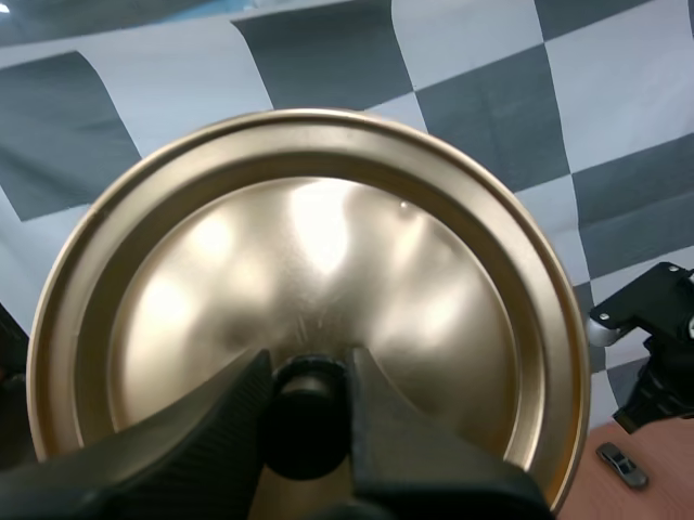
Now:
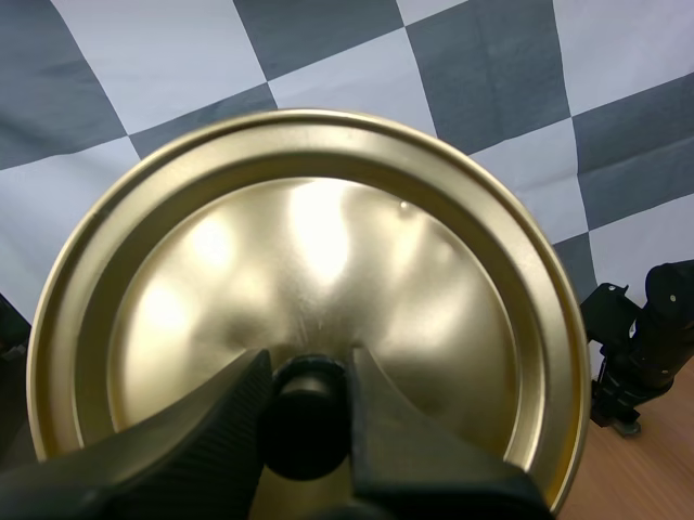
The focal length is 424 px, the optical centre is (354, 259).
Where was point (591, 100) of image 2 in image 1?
[590, 158]
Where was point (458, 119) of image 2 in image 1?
hidden
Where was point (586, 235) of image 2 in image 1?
[587, 284]
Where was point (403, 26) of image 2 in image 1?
[413, 91]
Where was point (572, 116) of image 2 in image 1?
[571, 173]
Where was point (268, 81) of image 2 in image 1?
hidden
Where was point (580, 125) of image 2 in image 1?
[579, 181]
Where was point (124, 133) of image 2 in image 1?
hidden
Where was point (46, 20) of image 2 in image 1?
[87, 85]
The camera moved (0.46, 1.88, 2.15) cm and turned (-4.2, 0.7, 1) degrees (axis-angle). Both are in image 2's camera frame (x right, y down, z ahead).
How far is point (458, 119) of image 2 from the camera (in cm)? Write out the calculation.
In image 1: hidden, so can't triangulate
Estimated depth ≈ 49.1 cm
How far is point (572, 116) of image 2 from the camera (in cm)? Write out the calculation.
In image 1: (571, 173)
Lens distortion: small
With the camera's turn undone = (571, 173) rotated by (4.2, -0.7, -1) degrees = (567, 137)
Shift in y = 137 - 116 = 21 px
Pixels from centre = 137 - 259 = -122 px
Depth = (focal length × move down - pixels from centre × move ahead) / shift = (424 × 1.88 - (-122) × 2.15) / 21 = (797.12 - (-262.3)) / 21 = 1059.42 / 21 = 50.4 cm
